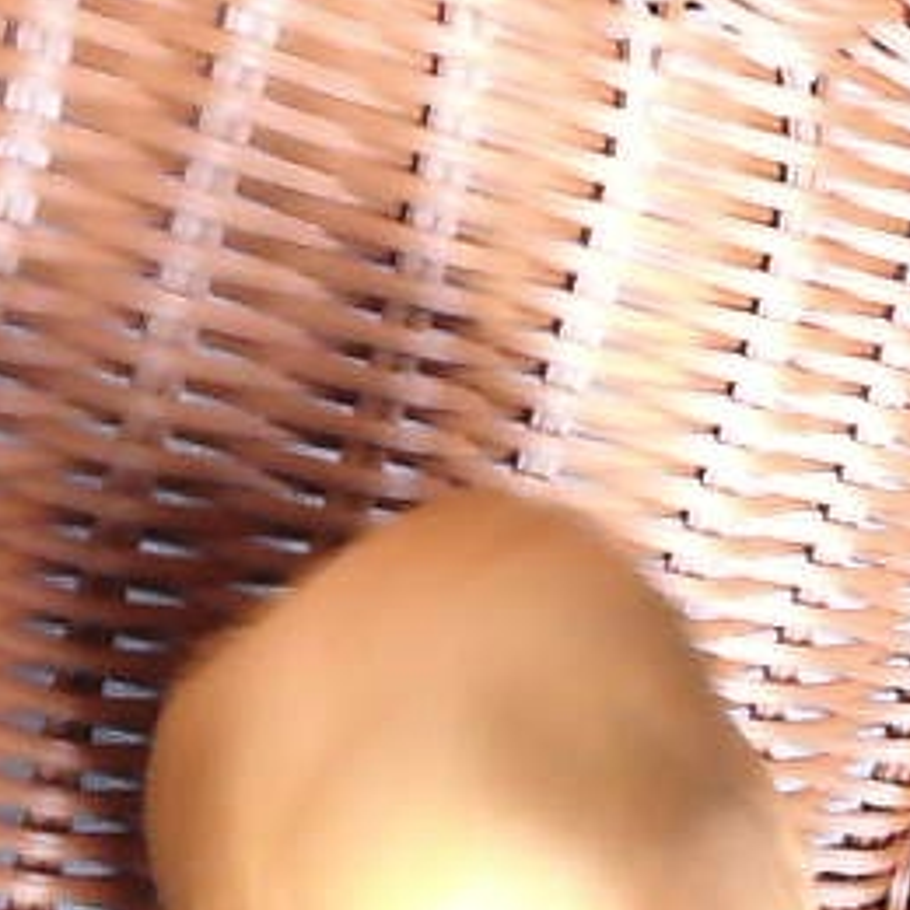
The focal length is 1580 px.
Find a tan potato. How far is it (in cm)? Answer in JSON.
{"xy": [477, 873], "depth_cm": 12.1}
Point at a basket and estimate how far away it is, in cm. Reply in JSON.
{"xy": [876, 127], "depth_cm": 19.7}
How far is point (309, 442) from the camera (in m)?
0.177
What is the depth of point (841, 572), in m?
0.202
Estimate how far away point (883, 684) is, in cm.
20.6
